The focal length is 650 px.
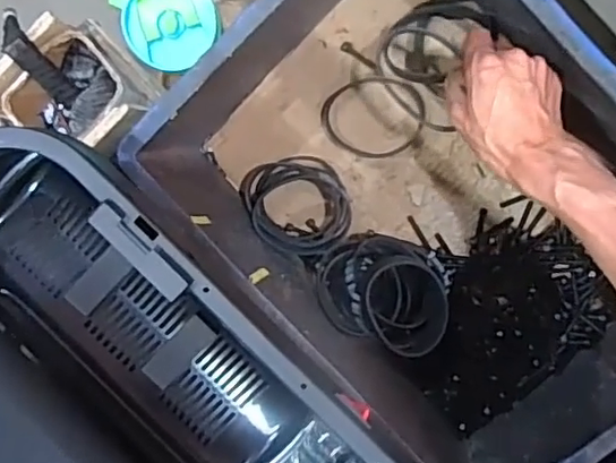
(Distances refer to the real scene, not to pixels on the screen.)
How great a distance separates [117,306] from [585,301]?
0.473 metres

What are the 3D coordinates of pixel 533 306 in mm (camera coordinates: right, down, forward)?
(237, 78, 690)

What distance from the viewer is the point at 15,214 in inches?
17.04

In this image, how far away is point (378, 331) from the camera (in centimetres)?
61.8

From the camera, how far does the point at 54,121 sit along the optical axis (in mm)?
743

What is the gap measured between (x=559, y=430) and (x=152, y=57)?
0.547m

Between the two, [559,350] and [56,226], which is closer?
[56,226]

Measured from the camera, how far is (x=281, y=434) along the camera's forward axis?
1.414 ft

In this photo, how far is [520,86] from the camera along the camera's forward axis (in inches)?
20.35

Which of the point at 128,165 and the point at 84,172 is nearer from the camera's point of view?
the point at 84,172

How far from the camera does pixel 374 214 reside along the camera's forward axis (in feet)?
2.334

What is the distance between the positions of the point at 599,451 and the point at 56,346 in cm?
44.3

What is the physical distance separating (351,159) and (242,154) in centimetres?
12.1

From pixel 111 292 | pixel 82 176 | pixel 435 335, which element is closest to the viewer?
pixel 82 176

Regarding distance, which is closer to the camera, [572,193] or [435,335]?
[572,193]

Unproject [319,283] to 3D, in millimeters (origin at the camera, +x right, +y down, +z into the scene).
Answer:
(13, 56, 704)

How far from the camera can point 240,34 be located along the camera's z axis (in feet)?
1.769

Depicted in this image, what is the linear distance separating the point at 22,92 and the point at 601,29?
1.919ft

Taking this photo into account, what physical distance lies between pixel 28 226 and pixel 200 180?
23.7cm

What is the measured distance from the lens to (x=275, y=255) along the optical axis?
2.179 ft

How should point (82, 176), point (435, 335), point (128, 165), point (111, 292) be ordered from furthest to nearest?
1. point (435, 335)
2. point (128, 165)
3. point (111, 292)
4. point (82, 176)

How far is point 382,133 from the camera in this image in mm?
688

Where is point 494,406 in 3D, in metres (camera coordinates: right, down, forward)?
(0.197, 0.186, 0.696)
